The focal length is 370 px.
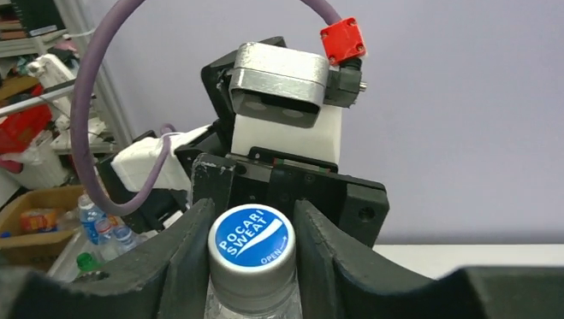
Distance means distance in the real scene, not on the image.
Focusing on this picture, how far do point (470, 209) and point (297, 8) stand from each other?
533 millimetres

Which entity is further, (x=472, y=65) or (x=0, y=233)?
(x=0, y=233)

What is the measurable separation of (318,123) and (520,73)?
0.563 meters

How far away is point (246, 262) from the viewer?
0.380 feet

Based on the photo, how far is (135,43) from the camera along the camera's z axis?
2.085ft

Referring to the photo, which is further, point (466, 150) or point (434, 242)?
point (434, 242)

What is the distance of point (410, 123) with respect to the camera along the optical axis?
67.8 cm

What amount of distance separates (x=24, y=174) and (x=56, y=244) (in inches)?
61.04

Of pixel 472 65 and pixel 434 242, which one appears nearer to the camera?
pixel 472 65

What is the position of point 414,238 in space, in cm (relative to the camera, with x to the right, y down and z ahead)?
(29.2, 17.4, 83.6)

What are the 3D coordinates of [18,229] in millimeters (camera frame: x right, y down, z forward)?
(-1001, 267, 1341)

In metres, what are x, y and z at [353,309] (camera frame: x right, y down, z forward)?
(0.013, 0.028, 0.071)

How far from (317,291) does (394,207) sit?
726mm

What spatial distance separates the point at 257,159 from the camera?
0.206 meters

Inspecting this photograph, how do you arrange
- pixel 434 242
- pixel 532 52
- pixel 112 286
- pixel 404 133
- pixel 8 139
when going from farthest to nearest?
1. pixel 8 139
2. pixel 434 242
3. pixel 404 133
4. pixel 532 52
5. pixel 112 286

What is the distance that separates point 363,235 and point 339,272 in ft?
0.367

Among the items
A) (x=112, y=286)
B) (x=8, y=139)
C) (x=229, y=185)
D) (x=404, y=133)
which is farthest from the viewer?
(x=8, y=139)

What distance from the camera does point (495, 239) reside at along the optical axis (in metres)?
0.816

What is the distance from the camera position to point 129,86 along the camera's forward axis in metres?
0.684

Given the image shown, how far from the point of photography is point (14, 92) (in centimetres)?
215.6

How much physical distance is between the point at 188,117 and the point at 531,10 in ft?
1.901

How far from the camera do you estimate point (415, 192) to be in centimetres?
76.6

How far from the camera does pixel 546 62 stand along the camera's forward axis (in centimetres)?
59.9
